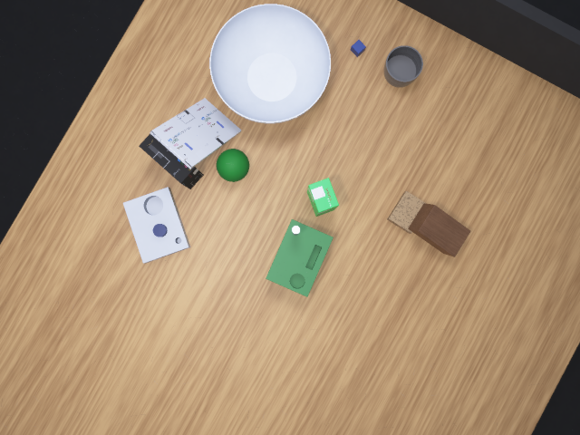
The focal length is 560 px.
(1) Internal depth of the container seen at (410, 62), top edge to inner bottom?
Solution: 3.6 cm
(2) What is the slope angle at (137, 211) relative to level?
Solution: 0 deg
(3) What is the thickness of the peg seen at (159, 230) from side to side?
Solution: 2.3 cm
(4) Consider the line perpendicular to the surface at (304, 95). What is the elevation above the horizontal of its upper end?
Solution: 48 deg
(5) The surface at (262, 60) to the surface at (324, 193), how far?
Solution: 29.0 cm
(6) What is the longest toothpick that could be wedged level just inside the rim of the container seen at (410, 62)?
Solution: 5.9 cm
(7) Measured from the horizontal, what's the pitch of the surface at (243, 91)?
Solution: 37 deg
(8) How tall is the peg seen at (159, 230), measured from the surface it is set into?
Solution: 1.0 cm
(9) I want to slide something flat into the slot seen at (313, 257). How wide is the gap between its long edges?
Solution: 1.2 cm
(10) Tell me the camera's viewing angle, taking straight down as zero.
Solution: 4 deg
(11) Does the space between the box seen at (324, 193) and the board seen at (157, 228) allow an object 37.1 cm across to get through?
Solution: nope
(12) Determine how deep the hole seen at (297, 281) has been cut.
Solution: 1.6 cm
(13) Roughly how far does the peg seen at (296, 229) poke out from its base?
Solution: 6.2 cm
